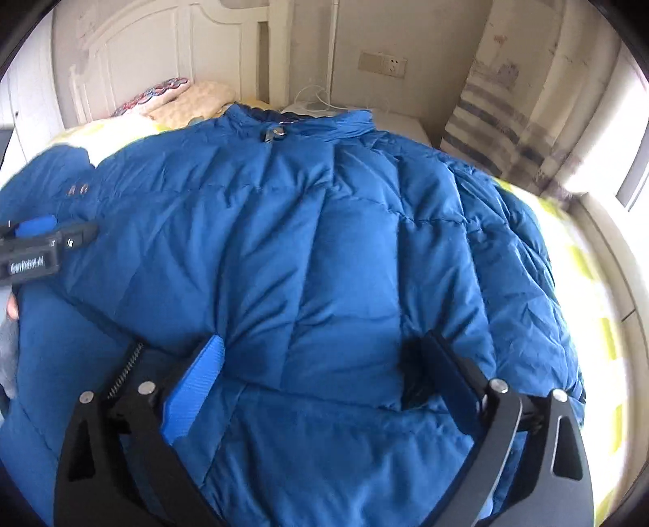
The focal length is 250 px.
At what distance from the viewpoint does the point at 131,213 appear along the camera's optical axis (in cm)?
13.9

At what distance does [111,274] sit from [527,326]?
0.25m

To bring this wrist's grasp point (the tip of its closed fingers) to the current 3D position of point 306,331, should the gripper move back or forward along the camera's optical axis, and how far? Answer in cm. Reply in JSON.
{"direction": "back", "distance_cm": 2.0}

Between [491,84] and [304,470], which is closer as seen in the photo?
[304,470]

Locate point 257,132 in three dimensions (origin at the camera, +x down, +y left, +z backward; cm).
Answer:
(-15.0, 7.3, -24.3)

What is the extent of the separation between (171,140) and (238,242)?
197 mm

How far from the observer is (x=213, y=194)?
0.500 ft

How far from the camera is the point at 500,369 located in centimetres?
10.0

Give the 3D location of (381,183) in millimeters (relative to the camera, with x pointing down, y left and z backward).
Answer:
(-59, -40, -166)

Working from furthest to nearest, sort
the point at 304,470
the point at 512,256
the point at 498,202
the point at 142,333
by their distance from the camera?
the point at 498,202
the point at 512,256
the point at 142,333
the point at 304,470

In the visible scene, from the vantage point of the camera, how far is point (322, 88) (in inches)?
31.35

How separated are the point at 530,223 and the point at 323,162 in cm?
18.4

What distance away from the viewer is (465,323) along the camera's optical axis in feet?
0.37

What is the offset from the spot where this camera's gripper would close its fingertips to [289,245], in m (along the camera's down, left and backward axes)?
(-0.048, 0.019, -0.002)

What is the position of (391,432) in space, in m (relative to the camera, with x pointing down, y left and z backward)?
(0.070, -0.029, -0.087)

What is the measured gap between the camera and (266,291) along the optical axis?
11.7 centimetres

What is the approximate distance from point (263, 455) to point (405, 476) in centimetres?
5.9

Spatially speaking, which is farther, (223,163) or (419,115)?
(419,115)

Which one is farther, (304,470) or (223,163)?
(223,163)

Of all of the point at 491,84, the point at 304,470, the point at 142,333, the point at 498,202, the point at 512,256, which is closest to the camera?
the point at 304,470

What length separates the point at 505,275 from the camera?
0.13m

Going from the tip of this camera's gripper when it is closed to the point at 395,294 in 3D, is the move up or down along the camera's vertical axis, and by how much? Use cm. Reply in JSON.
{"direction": "up", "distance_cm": 2.3}

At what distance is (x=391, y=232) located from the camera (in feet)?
0.48

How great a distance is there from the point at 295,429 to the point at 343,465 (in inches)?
1.00

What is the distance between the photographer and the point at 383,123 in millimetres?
721

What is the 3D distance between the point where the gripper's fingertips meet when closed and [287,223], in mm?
66
